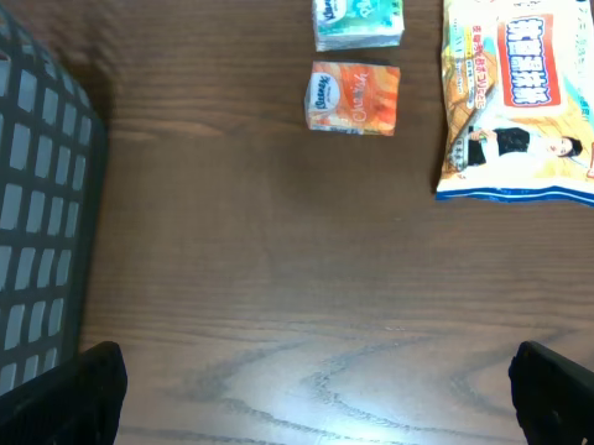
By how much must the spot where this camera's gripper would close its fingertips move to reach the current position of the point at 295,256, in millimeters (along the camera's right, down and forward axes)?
(-4, -5, 247)

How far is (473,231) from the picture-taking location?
0.331 m

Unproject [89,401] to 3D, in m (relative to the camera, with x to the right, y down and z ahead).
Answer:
(-0.043, 0.037, 0.085)

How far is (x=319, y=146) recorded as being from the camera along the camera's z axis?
1.151ft

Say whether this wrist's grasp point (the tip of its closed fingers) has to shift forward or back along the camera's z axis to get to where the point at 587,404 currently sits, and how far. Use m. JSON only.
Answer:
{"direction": "back", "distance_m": 0.030}

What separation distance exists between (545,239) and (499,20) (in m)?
0.185

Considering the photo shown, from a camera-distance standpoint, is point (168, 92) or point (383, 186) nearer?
point (383, 186)

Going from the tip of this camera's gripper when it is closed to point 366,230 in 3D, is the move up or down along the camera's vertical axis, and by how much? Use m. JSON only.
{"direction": "up", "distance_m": 0.027}

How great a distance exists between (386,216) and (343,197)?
40 millimetres

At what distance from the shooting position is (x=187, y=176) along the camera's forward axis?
35.9 cm

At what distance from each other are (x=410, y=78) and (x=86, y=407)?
13.60 inches

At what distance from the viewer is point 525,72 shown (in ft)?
1.010

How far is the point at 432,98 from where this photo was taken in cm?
34.7

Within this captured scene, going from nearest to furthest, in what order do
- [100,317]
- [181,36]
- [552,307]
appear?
[552,307], [100,317], [181,36]

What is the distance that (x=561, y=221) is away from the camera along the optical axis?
1.066 feet

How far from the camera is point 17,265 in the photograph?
0.250 metres

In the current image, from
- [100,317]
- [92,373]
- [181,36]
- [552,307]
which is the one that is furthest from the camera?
[181,36]

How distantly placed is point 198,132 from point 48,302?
178mm

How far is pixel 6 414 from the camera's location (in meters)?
0.066

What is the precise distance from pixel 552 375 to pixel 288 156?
11.64 inches

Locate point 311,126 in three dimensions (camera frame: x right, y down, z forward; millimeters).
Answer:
(12, -80, 336)

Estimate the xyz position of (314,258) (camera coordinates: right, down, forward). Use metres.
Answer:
(0.016, 0.031, 0.340)

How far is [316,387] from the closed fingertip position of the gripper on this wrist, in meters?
0.254

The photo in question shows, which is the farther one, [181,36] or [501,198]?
[181,36]

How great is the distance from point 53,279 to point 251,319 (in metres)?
0.149

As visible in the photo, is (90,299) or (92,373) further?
(90,299)

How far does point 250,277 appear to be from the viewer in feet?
1.126
